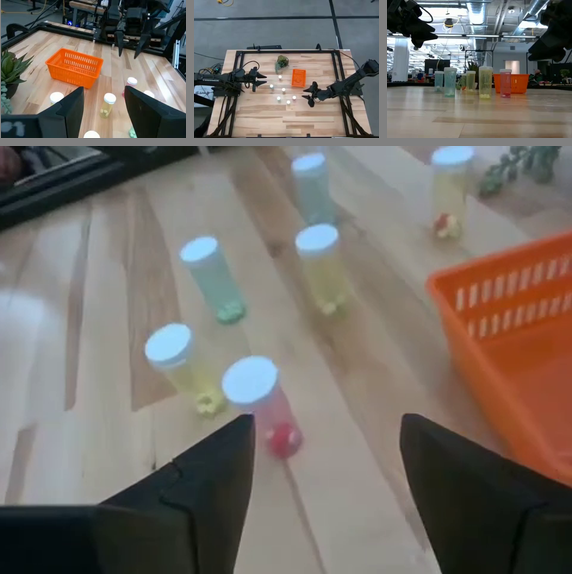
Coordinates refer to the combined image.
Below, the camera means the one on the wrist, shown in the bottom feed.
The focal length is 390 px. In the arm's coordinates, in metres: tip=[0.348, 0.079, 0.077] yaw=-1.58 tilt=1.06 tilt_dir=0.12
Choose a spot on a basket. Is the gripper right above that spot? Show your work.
Basket: at (553, 372)
Going straight down, the gripper lands at: (360, 527)
Offset right in the picture: about 0.111 m
Offset up in the picture: about 0.072 m
Picture right, in the arm's axes = (cos(yaw), sin(yaw)) = (cos(-1.58), sin(-1.58)) = (-0.009, -1.000)
Picture up, in the arm's axes = (-sin(yaw), cos(yaw)) = (1.000, -0.009)
Move = offset right * picture right + offset up * picture up = 0.111 * (-0.009, -1.000) + 0.072 * (1.000, -0.009) = (0.071, -0.112) m
Target = tip + move = (0.348, 0.079) + (0.071, -0.112) = (0.419, -0.033) m
Length of the move = sqrt(0.071^2 + (-0.112)^2) = 0.133 m
Lined up (within 0.02 m)? 0.133 >= 0.02, so no
